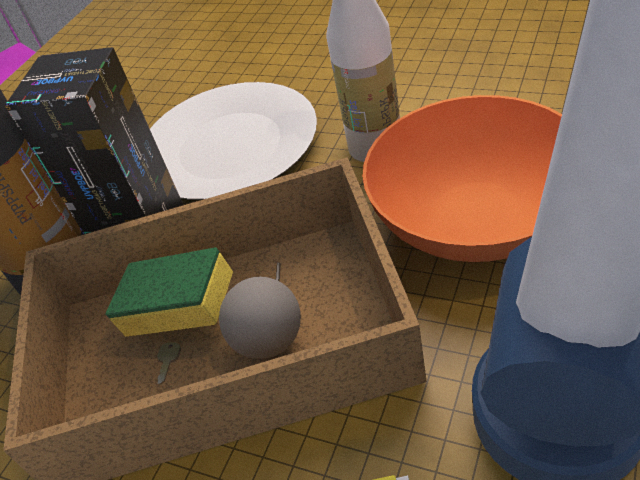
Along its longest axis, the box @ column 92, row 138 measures 16.0 centimetres.
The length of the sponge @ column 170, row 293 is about 10.0 centimetres.
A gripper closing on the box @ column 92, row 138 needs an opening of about 10.0 centimetres.
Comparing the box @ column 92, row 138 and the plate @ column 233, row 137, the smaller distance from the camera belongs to the box.
